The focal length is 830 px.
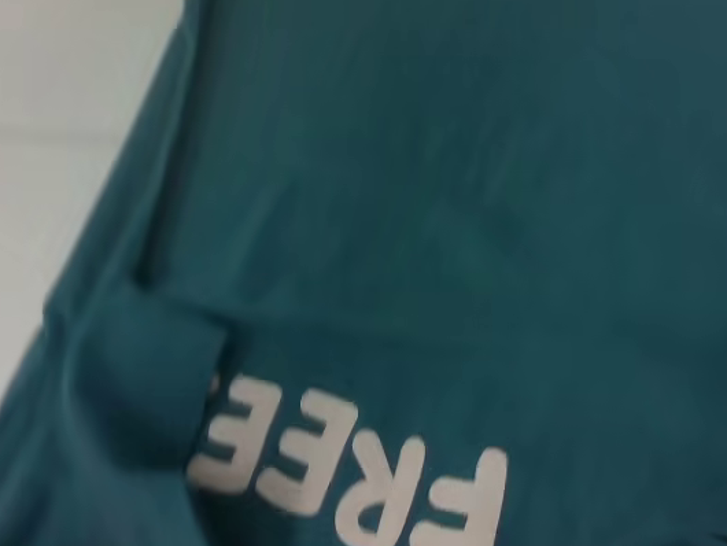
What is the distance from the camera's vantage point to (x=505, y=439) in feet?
1.09

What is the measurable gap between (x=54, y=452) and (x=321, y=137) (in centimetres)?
21.4

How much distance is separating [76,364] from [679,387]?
0.30 metres

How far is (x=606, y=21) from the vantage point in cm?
42.7

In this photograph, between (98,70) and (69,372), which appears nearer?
(69,372)

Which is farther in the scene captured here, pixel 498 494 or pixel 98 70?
pixel 98 70

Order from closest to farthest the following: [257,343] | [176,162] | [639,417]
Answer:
1. [639,417]
2. [257,343]
3. [176,162]

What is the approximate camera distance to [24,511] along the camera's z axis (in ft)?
1.34

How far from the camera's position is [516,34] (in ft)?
1.47

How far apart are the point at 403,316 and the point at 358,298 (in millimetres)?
27

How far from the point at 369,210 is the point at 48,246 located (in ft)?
0.69

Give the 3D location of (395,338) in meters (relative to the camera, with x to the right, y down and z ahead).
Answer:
(0.015, 0.030, 0.375)

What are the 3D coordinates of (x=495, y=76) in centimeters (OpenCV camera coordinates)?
(7.0, -10.4, 43.9)

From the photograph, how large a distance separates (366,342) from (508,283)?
6.9 centimetres

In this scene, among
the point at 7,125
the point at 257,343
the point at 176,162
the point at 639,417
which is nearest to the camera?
the point at 639,417

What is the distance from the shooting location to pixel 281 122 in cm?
48.2

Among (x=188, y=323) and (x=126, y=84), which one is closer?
(x=188, y=323)

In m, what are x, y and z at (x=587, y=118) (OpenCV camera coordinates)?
(0.108, -0.075, 0.401)

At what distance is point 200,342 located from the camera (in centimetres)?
41.8

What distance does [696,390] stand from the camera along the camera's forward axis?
0.31 meters

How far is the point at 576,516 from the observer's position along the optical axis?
0.31 meters

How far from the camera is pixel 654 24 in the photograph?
0.41m
